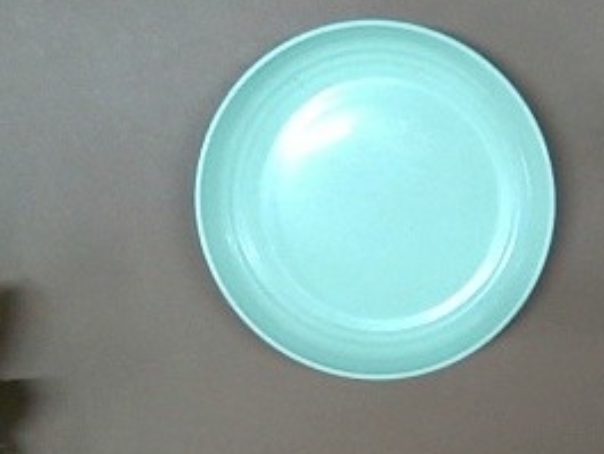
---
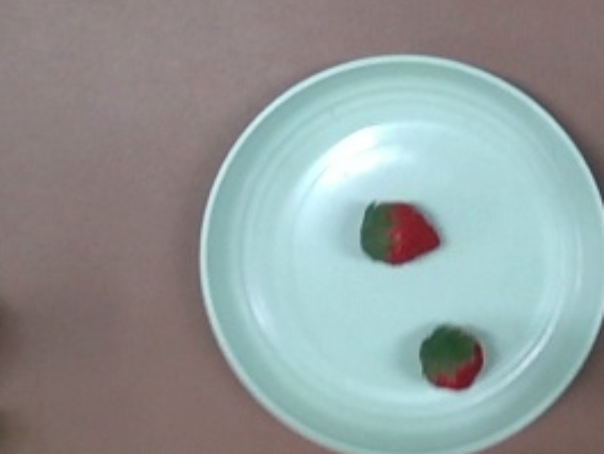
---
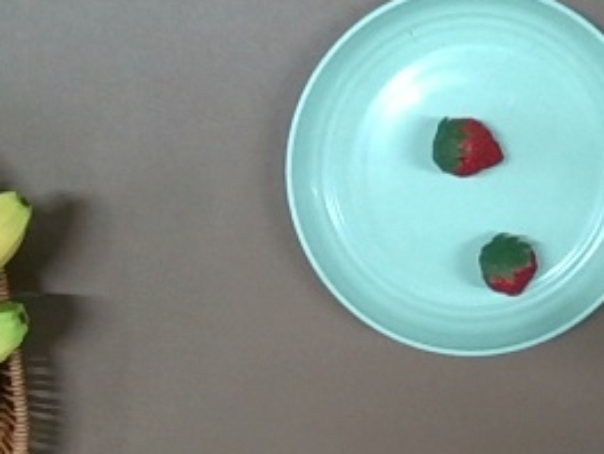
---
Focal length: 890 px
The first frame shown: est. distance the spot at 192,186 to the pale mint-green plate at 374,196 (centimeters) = 10.7
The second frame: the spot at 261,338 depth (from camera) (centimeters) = 45.4
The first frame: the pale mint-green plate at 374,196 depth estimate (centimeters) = 50.6
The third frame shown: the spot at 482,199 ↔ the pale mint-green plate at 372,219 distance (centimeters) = 6.2
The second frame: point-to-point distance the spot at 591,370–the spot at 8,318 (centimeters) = 30.7
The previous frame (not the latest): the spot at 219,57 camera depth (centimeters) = 45.3
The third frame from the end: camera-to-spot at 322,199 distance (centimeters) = 51.1
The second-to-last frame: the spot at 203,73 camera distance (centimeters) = 45.6
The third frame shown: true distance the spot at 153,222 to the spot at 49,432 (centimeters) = 15.1
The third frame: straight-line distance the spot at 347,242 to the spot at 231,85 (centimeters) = 10.7
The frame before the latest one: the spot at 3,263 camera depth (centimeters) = 48.7
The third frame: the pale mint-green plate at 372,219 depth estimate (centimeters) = 49.7
